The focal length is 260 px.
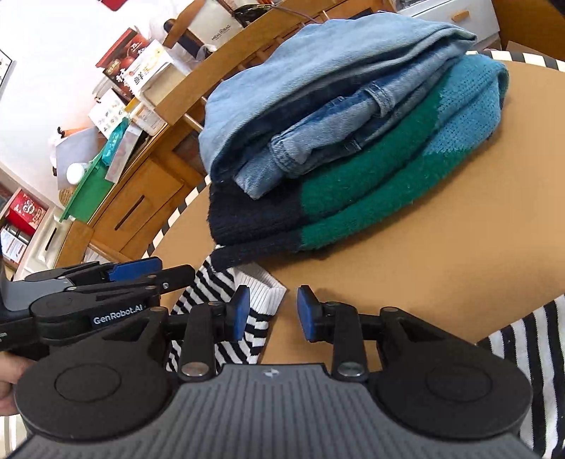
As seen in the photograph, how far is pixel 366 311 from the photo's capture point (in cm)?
14.1

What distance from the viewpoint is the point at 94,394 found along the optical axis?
0.039 m

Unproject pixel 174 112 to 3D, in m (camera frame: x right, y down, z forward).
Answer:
(-0.212, -0.257, 0.505)

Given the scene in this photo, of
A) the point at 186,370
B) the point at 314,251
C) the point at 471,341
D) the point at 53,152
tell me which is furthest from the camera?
the point at 53,152

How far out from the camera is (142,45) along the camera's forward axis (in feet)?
1.791

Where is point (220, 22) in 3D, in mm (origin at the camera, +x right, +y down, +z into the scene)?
(-131, -525, 503)

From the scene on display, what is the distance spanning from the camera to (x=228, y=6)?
490mm

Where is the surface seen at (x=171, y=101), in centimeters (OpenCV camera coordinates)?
(-21.8, -27.8, 48.9)

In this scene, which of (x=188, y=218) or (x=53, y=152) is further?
(x=53, y=152)

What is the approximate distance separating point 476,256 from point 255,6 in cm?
71.4

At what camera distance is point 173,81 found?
1.738 feet

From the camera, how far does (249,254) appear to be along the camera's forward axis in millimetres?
181

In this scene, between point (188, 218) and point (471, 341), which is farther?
point (188, 218)

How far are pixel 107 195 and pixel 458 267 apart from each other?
82.1cm

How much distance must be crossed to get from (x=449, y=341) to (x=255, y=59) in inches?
24.06

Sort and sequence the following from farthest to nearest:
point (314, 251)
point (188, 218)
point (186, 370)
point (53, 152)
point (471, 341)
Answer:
point (53, 152), point (188, 218), point (314, 251), point (471, 341), point (186, 370)

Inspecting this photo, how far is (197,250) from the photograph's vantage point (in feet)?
0.957

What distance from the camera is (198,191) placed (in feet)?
1.234

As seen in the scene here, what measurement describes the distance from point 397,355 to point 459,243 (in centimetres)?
10.0

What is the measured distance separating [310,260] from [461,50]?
19.3cm

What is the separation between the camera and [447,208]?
5.42 inches

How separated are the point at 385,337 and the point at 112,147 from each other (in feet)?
2.545
